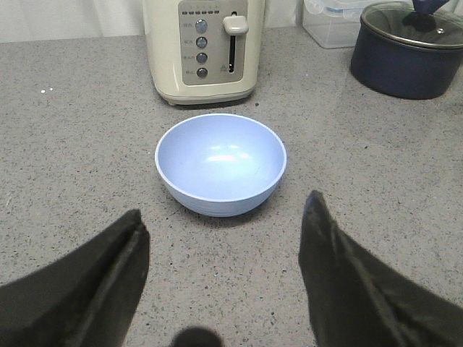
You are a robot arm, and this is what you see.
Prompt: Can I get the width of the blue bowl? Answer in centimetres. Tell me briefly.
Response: 12.6 centimetres or so.

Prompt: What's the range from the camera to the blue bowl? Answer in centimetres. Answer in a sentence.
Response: That's 41.3 centimetres.

